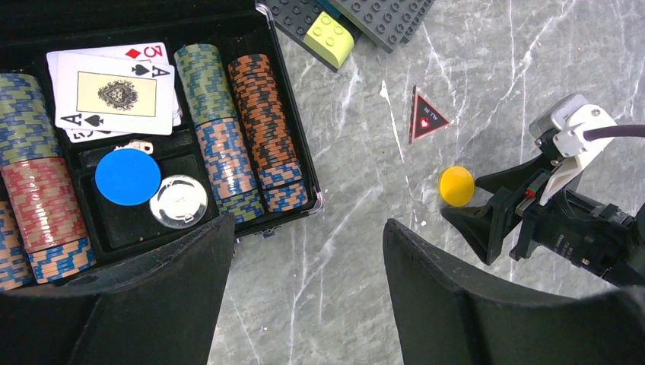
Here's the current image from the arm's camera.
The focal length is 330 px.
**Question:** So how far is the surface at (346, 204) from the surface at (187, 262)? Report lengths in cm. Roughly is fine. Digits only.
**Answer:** 28

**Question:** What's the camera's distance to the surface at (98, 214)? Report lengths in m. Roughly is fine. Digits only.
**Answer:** 0.28

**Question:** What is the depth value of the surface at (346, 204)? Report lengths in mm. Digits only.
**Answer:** 365

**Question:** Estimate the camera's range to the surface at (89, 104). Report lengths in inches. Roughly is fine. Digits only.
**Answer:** 11

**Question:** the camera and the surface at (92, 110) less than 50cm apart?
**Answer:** Yes

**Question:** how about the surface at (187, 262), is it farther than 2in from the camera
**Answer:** Yes

